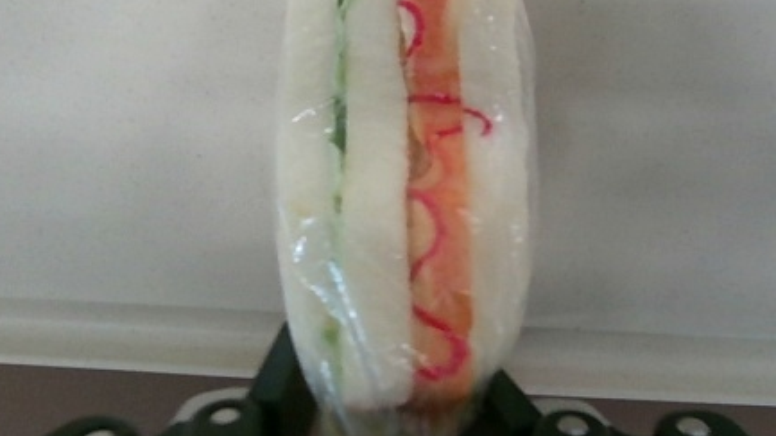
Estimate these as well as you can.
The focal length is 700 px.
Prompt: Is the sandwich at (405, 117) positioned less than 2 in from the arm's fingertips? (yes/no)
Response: no

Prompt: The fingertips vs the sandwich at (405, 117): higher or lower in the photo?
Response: lower

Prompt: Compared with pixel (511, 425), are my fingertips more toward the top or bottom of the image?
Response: top

